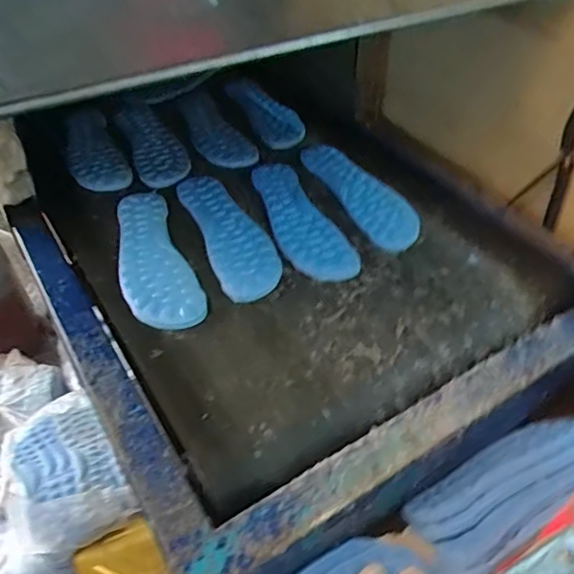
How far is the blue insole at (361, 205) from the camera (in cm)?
80.7
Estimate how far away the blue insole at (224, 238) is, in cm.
72.8
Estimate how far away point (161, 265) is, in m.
0.686
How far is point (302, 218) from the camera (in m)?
0.752
